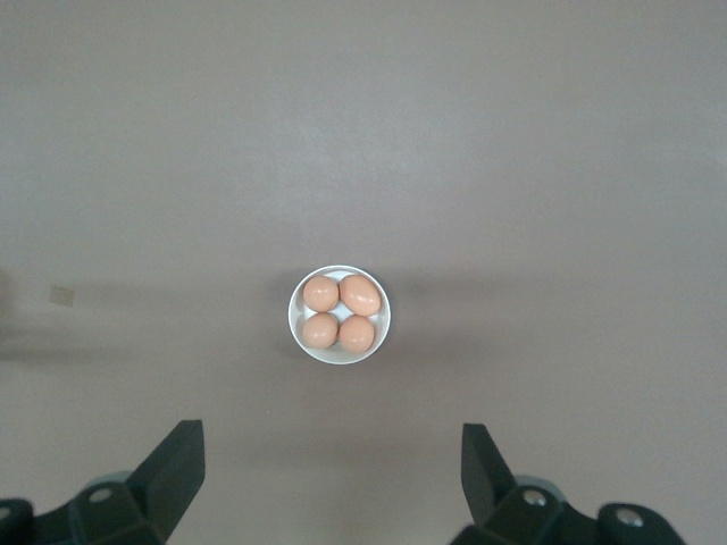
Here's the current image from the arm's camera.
Q: What distance separates the spot at pixel (387, 479) from the camera in m? Roughly is fine. Reply in plain English.
A: The camera is separated from the spot at pixel (387, 479) by 0.60 metres.
Q: Give me the direct distance from the spot at pixel (695, 291) to the spot at pixel (14, 276). Answer in m. Roughly is fine. Reply in plain English.
A: distance from the spot at pixel (695, 291) to the spot at pixel (14, 276) is roughly 0.87 metres
Q: Estimate how far from the lens the spot at pixel (695, 291) is. Answer in m. Roughly is fine. Reply in plain English.
A: From where the picture was taken, the spot at pixel (695, 291) is about 0.56 metres away.
Q: How far into the scene is the spot at pixel (116, 209), counting from the camera in m? Roughly is fine. Reply in plain English.
A: In this image, the depth of the spot at pixel (116, 209) is roughly 0.54 metres.
Q: Please give distance of the spot at pixel (232, 302) from the spot at pixel (116, 209). Answer in m. Roughly is fine. Reply in plain English.
A: The real-world distance between the spot at pixel (232, 302) and the spot at pixel (116, 209) is approximately 0.18 metres.
Q: How far is it from the spot at pixel (481, 276) over to the spot at pixel (198, 299) in m? Roughly is fine. Reply in plain English.
A: The spot at pixel (481, 276) and the spot at pixel (198, 299) sit about 0.36 metres from each other.
